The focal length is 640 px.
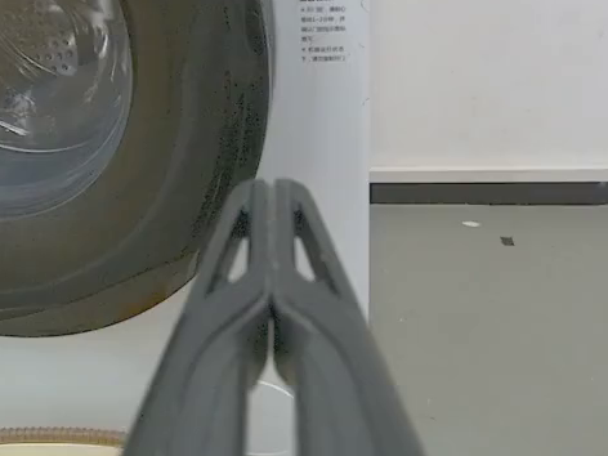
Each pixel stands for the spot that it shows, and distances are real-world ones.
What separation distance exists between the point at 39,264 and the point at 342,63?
0.292 metres

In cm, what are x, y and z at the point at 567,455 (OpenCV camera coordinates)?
(27.0, 23.2, 69.0)

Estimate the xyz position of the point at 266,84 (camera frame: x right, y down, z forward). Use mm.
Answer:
(-23, -87, 374)

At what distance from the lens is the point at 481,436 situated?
28.09 inches

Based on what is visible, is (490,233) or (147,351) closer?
(147,351)

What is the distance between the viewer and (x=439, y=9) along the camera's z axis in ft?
2.912

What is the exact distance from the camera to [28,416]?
65.6cm

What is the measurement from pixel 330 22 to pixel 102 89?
19.9cm

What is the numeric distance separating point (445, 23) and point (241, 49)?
0.613 m

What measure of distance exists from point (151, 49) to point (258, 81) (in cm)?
7.7

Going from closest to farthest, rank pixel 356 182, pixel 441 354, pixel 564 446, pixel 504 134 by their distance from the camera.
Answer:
1. pixel 356 182
2. pixel 564 446
3. pixel 441 354
4. pixel 504 134

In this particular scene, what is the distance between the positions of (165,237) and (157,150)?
0.226 feet

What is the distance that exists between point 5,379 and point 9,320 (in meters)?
0.133

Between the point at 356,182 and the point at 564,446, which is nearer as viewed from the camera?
the point at 356,182

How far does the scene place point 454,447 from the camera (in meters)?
0.699

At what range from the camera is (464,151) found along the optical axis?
3.324 ft

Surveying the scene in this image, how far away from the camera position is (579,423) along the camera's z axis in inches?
28.38

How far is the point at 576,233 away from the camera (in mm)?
1001

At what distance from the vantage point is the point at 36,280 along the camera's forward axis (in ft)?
1.666

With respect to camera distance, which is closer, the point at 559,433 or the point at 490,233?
the point at 559,433

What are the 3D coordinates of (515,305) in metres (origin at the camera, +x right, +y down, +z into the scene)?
(0.281, 0.102, 0.878)

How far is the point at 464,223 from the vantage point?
103.8 centimetres

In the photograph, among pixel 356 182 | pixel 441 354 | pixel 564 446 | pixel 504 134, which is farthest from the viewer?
pixel 504 134
